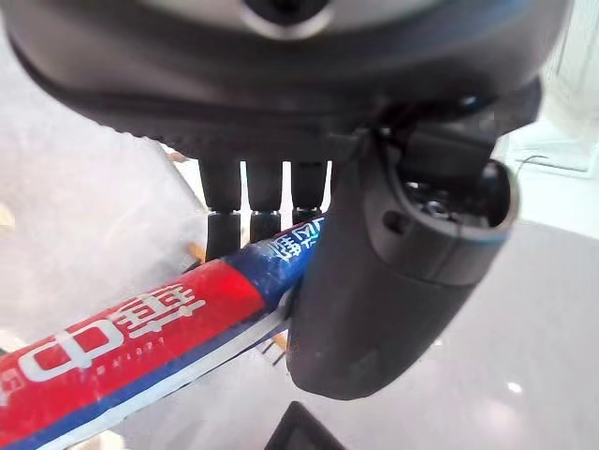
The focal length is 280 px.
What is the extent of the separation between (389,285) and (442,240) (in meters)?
0.01

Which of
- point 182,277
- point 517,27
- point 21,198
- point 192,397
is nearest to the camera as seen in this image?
point 517,27

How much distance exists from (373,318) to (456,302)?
0.02 m

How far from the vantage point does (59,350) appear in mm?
71

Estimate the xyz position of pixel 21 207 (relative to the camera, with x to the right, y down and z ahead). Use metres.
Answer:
(-0.317, -0.030, 0.314)

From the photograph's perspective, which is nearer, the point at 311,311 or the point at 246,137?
the point at 246,137

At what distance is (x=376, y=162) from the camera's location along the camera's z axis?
5.6 centimetres

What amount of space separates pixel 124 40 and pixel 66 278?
1.437ft

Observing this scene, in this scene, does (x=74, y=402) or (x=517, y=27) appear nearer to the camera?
(x=517, y=27)

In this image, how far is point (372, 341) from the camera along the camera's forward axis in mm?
73

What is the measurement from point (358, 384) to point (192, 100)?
0.283 ft

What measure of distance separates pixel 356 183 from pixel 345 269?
2.0 cm

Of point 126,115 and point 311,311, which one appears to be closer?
point 126,115

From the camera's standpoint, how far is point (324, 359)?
84 millimetres

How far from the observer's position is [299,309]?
9.0 cm

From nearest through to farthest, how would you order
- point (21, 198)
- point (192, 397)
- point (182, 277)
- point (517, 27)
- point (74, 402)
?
point (517, 27)
point (74, 402)
point (182, 277)
point (21, 198)
point (192, 397)

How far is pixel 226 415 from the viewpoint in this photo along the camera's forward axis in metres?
0.66

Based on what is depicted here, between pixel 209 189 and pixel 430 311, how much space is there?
0.10 metres

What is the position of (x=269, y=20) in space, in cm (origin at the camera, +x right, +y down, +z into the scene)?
(-0.5, -3.2, 4.1)

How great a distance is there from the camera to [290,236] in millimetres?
113

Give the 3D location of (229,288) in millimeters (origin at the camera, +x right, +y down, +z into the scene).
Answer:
(-23, 17, 91)

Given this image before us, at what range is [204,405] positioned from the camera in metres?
0.65

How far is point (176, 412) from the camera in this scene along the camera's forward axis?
0.59 m
